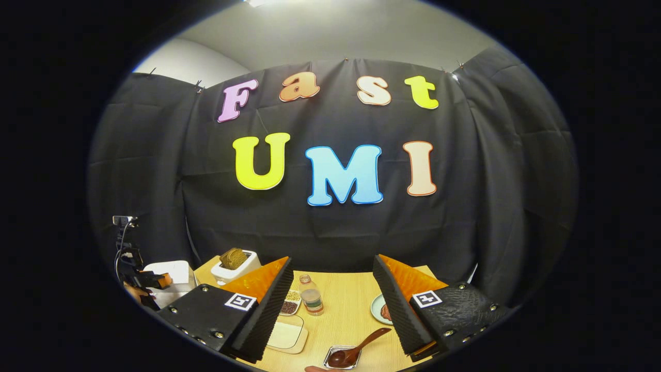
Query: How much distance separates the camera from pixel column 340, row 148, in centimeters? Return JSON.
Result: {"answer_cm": 76.0}
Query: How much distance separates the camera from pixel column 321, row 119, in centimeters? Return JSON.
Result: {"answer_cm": 76.4}
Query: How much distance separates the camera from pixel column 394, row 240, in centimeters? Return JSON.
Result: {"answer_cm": 72.8}
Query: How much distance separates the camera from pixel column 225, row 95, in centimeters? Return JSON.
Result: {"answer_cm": 71.8}
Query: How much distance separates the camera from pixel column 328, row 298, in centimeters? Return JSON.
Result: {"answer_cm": 49.5}
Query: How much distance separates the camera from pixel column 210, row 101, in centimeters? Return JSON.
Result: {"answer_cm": 70.1}
